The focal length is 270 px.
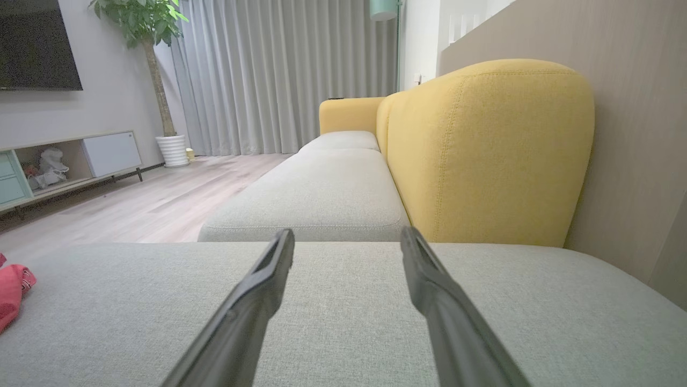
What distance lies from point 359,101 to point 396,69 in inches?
42.96

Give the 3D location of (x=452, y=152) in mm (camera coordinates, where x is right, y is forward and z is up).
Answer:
(211, 514, 122)

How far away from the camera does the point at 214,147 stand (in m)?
3.91

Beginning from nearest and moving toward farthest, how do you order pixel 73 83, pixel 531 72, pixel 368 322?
pixel 368 322 < pixel 531 72 < pixel 73 83

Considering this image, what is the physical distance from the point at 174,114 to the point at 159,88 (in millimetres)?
566

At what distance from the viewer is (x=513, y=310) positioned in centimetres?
29.4

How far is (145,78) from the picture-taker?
3005 mm

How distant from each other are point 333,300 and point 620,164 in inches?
21.97

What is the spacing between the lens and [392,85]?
136.42 inches

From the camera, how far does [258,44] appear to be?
3390 millimetres

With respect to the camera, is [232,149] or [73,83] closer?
[73,83]

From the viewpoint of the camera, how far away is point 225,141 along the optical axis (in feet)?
12.72

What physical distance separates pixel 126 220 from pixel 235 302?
208.5cm

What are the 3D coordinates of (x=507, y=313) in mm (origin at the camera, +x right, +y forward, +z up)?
(182, 291, -110)

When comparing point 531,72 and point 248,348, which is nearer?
point 248,348

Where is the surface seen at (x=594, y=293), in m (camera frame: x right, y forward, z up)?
(0.315, 0.322, -0.100)

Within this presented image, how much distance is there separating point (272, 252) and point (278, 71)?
398.5 centimetres

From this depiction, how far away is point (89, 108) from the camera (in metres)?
2.36

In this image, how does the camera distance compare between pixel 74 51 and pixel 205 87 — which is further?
pixel 205 87

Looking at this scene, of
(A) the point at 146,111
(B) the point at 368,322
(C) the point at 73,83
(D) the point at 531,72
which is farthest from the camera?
(A) the point at 146,111

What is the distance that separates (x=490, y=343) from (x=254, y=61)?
4160mm

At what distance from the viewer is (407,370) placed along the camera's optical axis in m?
0.23

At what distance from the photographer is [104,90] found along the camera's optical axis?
2503 mm
